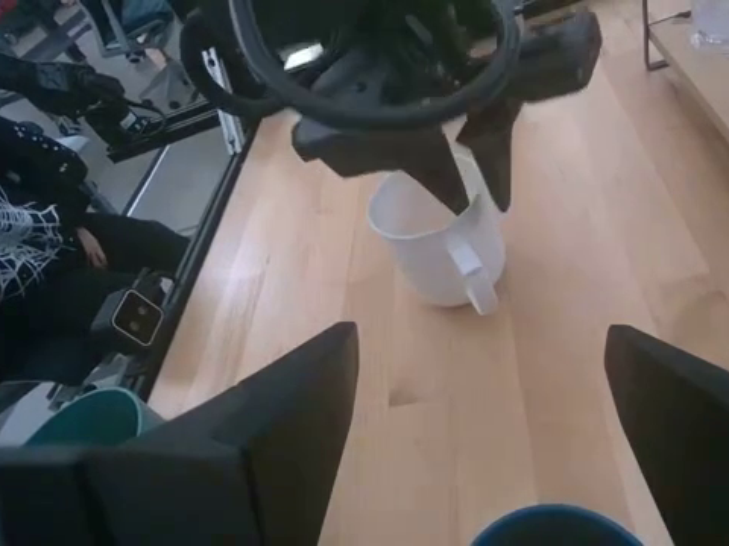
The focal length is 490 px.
If the dark blue cup at (544, 524) and the white mug at (447, 244) swapped places, would the dark blue cup at (544, 524) end up farther from the camera than it is now?
A. yes B. no
Answer:
A.
Cutting a taut straight cable from the camera to each object, which object, the white mug at (447, 244) or the dark blue cup at (544, 524), gets the shorter cable?
A. the white mug B. the dark blue cup
Answer:
B.
If this photo were printed and then turned round through a half circle, which side would the dark blue cup at (544, 524) be on, right or left?
A. right B. left
Answer:
B.
